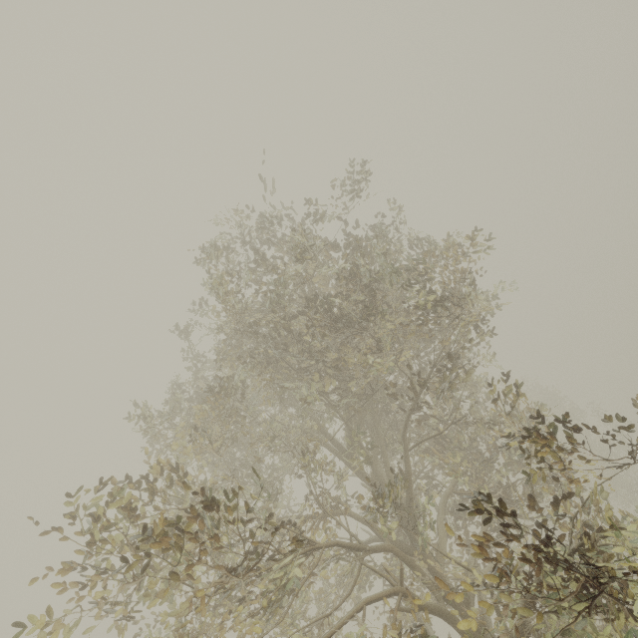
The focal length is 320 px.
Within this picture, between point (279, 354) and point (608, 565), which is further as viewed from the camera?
point (279, 354)

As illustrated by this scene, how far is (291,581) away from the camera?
419 cm

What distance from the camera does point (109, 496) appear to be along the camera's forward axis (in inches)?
156

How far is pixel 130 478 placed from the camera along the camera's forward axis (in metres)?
4.45

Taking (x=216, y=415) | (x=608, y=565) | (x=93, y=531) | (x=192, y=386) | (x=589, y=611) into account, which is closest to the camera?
(x=608, y=565)

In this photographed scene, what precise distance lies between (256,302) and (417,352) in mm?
4731

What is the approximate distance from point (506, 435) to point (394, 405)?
437 cm

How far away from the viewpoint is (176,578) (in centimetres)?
325

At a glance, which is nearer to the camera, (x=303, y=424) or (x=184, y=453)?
(x=184, y=453)

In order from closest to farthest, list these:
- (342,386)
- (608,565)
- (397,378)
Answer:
(608,565) < (342,386) < (397,378)

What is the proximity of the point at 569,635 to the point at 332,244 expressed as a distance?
745 cm

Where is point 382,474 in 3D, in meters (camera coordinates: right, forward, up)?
(1.66, 8.35, -4.06)

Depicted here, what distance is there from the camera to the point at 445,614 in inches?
211

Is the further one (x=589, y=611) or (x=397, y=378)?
(x=397, y=378)

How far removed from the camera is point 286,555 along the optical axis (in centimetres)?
485

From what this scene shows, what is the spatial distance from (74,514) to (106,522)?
378mm

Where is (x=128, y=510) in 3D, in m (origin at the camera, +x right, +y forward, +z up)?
(-2.30, 3.84, -2.31)

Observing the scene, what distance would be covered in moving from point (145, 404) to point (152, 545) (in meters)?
4.59

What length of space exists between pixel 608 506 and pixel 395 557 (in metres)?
6.61

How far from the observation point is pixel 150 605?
3510 millimetres

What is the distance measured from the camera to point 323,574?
5.00 meters

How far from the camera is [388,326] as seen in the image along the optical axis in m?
5.75
